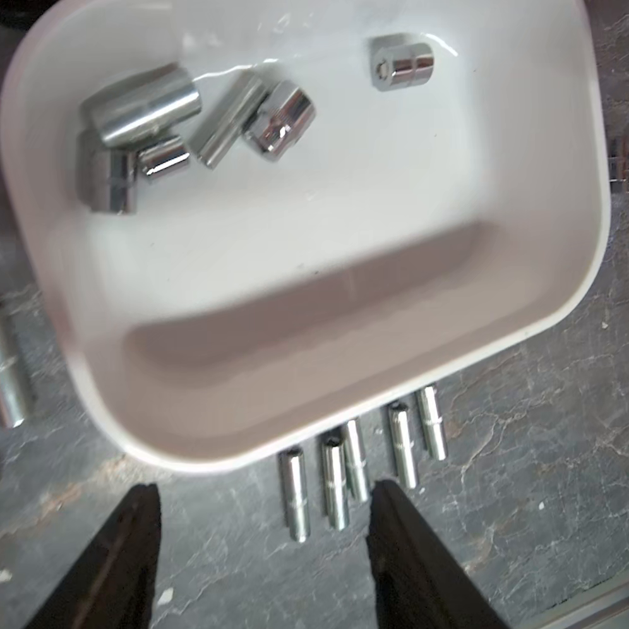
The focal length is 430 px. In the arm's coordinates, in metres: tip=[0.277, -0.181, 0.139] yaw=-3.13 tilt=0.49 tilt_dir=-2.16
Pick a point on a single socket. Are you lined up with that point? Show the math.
Single socket: pixel (400, 63)
Going straight down, the gripper lands at: (192, 351)
Error right in the picture ≈ 0.109 m
Error up in the picture ≈ 0.139 m
Picture right, in the arm's axes = (cos(yaw), sin(yaw)) = (cos(-3.13), sin(-3.13)) = (-1.000, -0.012)
Picture up, in the arm's axes = (-sin(yaw), cos(yaw)) = (0.012, -1.000)
Move = error right × picture right + error up × picture up = 0.109 × (-1.000, -0.012) + 0.139 × (0.012, -1.000) = (-0.107, -0.140) m
New position = tip + move = (0.277, -0.181) + (-0.107, -0.140) = (0.170, -0.321) m
Distance to move = √((-0.107)² + (-0.140)²) = 0.176 m
Lined up (within 0.02 m)? 0.176 ≥ 0.02, so no
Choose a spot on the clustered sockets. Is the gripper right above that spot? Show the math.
Clustered sockets: pixel (141, 106)
Going straight down, the gripper lands at: (192, 351)
Error right in the picture ≈ -0.023 m
Error up in the picture ≈ 0.107 m
Picture right, in the arm's axes = (cos(yaw), sin(yaw)) = (cos(-3.13), sin(-3.13)) = (-1.000, -0.012)
Picture up, in the arm's axes = (-sin(yaw), cos(yaw)) = (0.012, -1.000)
Move = error right × picture right + error up × picture up = -0.023 × (-1.000, -0.012) + 0.107 × (0.012, -1.000) = (0.024, -0.107) m
New position = tip + move = (0.277, -0.181) + (0.024, -0.107) = (0.301, -0.288) m
Distance to move = √(0.024² + (-0.107)²) = 0.110 m
Lined up (within 0.02 m)? 0.110 ≥ 0.02, so no
